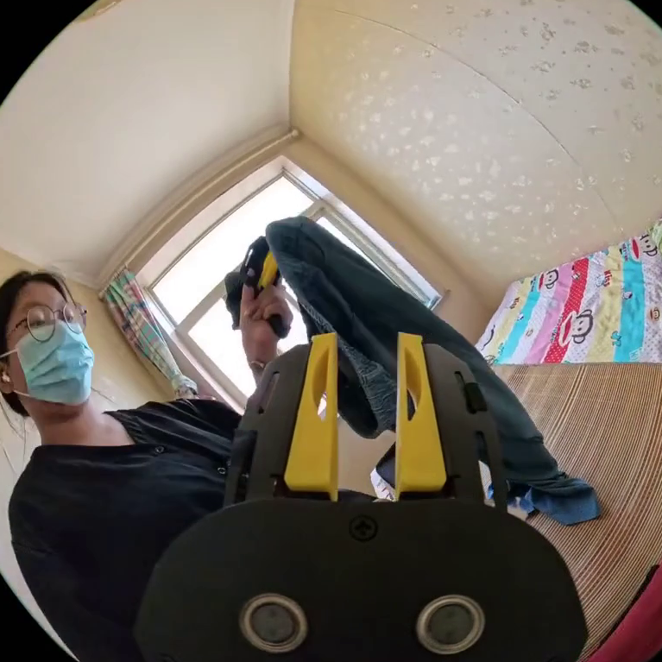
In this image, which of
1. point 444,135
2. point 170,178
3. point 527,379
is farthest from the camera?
point 170,178

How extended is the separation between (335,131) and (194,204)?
1.45m

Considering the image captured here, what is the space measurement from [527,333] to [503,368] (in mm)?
251

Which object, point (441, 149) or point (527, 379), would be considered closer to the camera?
point (527, 379)

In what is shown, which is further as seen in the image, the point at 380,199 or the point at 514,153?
the point at 380,199

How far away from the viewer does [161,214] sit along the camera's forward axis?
1.84 metres

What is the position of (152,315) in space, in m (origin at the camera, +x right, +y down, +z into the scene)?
(-1.511, -0.138, 1.753)

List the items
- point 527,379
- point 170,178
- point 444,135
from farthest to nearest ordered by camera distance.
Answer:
point 170,178, point 444,135, point 527,379

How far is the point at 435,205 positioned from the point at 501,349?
1219mm

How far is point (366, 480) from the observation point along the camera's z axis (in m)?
1.77

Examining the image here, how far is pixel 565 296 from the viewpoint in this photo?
891 millimetres

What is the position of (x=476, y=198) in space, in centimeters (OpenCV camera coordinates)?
(95.5, -91.7, 130.0)

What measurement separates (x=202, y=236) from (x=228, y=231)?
0.27 meters

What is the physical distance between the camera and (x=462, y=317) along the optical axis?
1.92m

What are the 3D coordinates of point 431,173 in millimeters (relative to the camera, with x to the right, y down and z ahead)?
(695, -1151, 1441)

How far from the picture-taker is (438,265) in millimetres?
1972

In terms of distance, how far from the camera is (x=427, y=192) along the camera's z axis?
1604 millimetres

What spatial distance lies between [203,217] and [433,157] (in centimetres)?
203.5

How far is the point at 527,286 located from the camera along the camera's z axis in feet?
4.30

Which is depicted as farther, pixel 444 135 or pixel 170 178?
pixel 170 178

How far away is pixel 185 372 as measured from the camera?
73.74 inches

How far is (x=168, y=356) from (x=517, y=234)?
2.71 metres

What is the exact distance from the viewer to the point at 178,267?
2.16m
